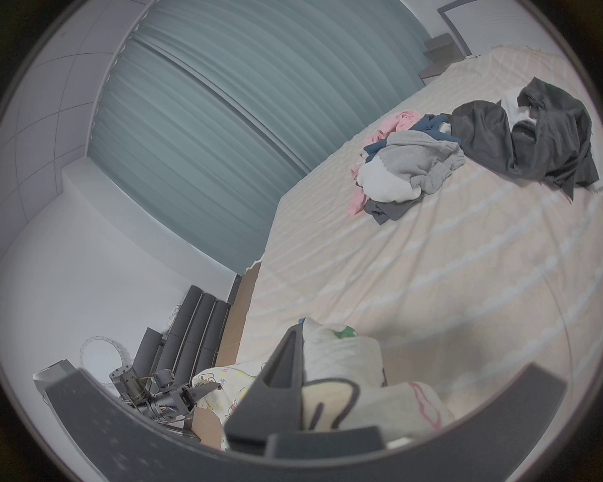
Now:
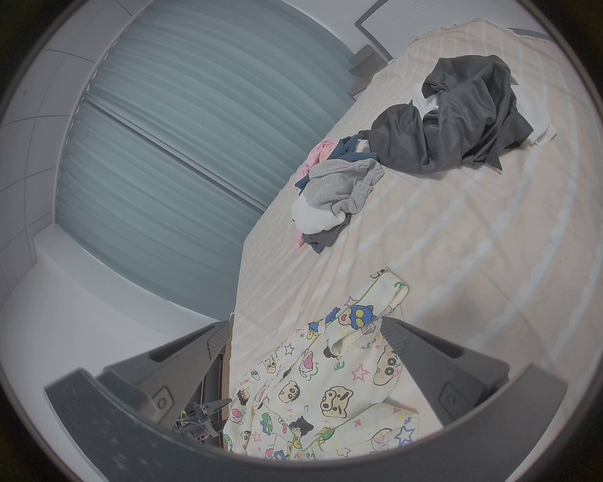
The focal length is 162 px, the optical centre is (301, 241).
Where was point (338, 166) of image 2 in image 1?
[423, 140]
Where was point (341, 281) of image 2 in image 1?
[408, 258]
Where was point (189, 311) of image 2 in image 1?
[208, 257]
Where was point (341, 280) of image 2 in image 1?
[408, 257]
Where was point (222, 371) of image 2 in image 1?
[227, 320]
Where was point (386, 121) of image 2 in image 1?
[470, 113]
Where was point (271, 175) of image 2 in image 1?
[321, 138]
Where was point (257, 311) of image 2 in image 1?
[290, 270]
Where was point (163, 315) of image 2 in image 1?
[183, 256]
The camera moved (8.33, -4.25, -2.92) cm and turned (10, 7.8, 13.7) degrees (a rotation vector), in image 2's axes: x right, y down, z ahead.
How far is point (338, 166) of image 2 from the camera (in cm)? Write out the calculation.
Same point in image 1: (423, 140)
Lens distortion: too large to triangulate
Estimated depth: about 36.2 cm
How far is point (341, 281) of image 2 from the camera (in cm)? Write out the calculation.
Same point in image 1: (408, 258)
Lens distortion: too large to triangulate
Estimated depth: about 30.3 cm
